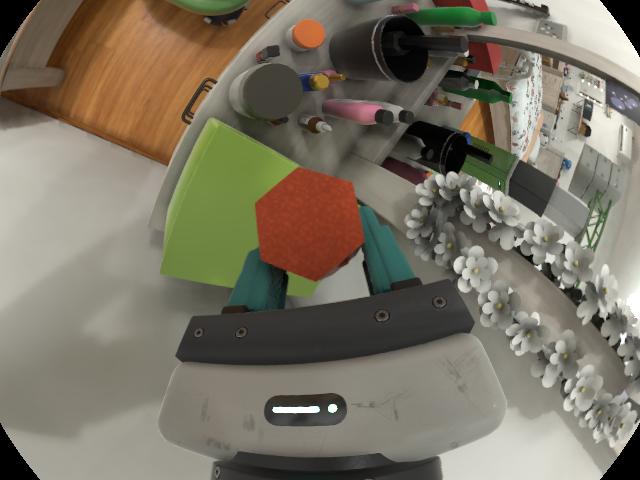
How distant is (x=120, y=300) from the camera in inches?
9.81

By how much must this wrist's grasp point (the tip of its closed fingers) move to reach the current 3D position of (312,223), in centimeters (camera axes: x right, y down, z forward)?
(-0.4, -0.2, -5.7)

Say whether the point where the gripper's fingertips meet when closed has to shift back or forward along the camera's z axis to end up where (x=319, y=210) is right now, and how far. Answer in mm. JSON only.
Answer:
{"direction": "back", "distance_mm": 56}

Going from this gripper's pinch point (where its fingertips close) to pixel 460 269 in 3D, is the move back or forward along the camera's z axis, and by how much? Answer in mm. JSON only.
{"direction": "forward", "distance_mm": 76}

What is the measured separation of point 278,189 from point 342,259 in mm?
44

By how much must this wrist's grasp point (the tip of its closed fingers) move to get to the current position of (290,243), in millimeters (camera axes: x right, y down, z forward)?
(-13, 6, -56)

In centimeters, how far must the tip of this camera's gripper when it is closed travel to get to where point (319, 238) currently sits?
5.8

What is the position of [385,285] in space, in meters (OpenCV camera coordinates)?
(0.025, 0.017, 0.081)

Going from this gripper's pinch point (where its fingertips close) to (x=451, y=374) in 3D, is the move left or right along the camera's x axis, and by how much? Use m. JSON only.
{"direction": "right", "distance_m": 0.029}

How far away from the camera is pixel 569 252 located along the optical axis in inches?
5.40

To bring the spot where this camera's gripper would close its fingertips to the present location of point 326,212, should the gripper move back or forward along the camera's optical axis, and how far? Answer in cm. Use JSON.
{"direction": "back", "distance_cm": 5.7}

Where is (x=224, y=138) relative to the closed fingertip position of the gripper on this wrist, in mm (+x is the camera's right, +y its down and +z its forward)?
(-99, -100, 45)

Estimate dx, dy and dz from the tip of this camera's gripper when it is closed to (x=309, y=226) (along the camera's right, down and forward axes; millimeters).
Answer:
(-5, -1, -57)

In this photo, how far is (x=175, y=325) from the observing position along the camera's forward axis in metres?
0.300

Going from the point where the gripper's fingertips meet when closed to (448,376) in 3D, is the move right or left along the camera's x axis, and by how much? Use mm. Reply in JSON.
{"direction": "right", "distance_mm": 29}

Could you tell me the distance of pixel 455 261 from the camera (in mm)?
230

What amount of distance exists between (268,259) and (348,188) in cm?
4.8

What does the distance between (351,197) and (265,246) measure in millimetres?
44

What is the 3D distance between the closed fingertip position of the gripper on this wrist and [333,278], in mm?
396

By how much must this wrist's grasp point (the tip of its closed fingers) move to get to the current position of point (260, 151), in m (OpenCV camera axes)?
(-0.067, -0.093, 0.074)
